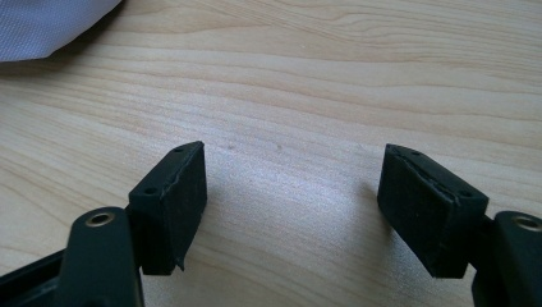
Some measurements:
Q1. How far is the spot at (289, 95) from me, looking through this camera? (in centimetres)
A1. 12.9 centimetres.

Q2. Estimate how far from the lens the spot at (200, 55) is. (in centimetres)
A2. 14.1 centimetres.

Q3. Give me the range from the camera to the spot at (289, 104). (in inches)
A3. 5.0 inches.

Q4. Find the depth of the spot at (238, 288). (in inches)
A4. 3.5 inches.

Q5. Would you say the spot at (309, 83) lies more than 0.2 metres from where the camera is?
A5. No.

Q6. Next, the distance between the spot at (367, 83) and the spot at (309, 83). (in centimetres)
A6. 2.8 centimetres.

